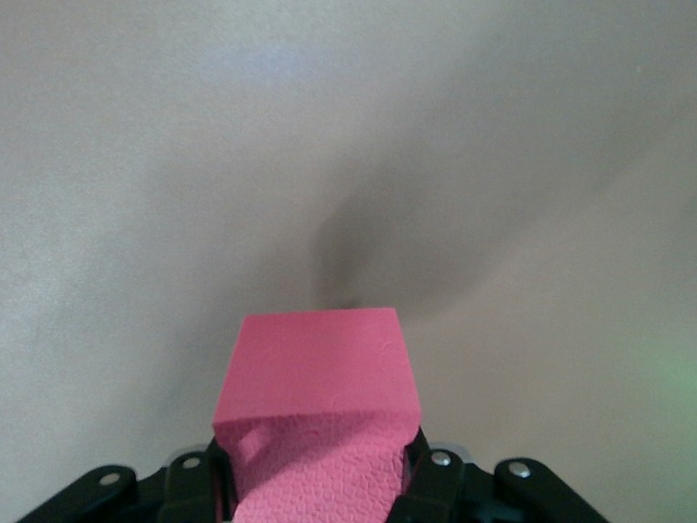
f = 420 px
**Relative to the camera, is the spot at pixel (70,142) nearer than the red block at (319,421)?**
No

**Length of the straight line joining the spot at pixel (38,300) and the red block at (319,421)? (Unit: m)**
0.167

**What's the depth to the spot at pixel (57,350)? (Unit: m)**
0.213

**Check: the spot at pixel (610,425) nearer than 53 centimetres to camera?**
Yes

